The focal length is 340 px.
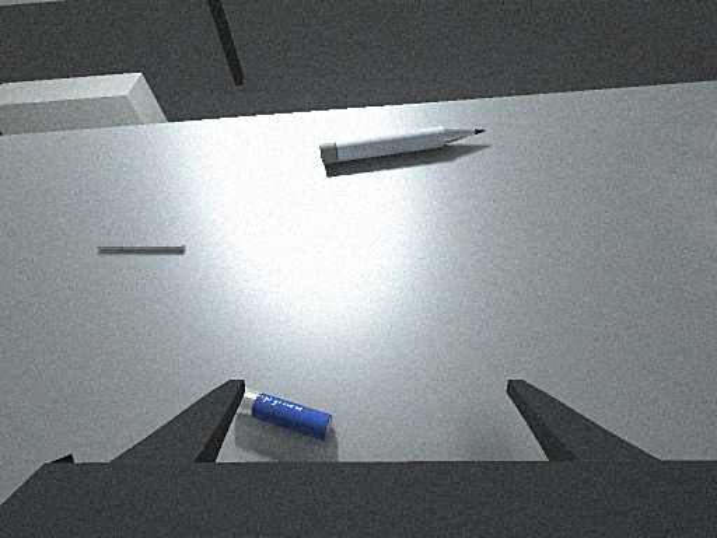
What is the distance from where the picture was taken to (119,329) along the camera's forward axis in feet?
0.60

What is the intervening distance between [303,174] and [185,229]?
0.293 feet

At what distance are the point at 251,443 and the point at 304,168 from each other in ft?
0.61

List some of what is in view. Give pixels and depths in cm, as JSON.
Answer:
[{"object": "battery", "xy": [286, 414], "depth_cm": 14.3}, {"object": "marker", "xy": [392, 143], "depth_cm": 24.9}]

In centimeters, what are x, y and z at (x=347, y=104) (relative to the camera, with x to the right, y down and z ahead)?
(-6.3, -98.2, 203.9)

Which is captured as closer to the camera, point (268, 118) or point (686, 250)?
point (686, 250)

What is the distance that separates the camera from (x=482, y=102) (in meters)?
0.30

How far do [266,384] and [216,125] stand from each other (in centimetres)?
24.0

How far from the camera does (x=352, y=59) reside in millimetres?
2393

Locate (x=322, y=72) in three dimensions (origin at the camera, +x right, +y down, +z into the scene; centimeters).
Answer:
(-24.1, -132.6, 230.4)

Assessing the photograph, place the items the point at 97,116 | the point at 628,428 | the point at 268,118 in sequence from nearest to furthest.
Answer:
the point at 628,428
the point at 268,118
the point at 97,116

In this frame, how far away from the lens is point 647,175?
231 mm

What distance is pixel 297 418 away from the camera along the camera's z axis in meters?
0.14

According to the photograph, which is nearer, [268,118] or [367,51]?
[268,118]

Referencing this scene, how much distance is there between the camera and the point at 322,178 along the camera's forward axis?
24.8 cm

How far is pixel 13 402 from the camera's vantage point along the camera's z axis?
163mm

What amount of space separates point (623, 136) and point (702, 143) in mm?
51

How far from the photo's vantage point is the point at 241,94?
2181mm
